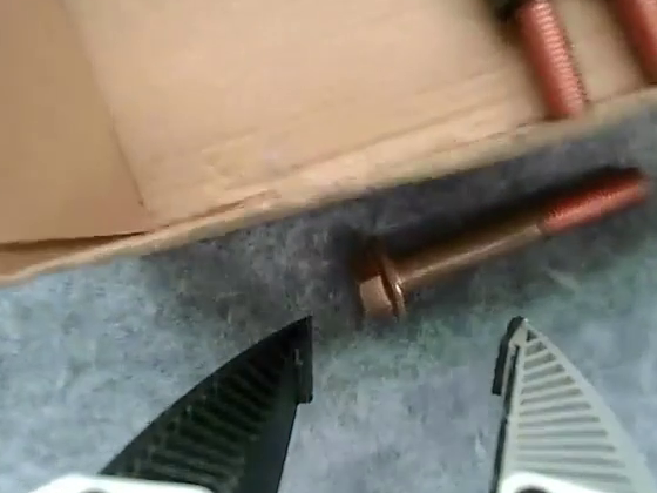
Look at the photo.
Q: Camera distance of point (435, 176)?
A: About 0.128m from the camera.
Q: Is the camera closer to point (535, 379) than to point (54, 451)? Yes or no?
A: yes
Q: I'd like the distance from the camera to point (130, 220).
A: Close to 0.120m.
Q: Compute the depth of point (119, 29) in camera coordinates.
A: Looks like 0.124m.
Q: Please estimate how far point (119, 29) lies from point (54, 451).
A: 0.104m
Q: Estimate depth: point (266, 137).
A: Somewhere near 0.127m.
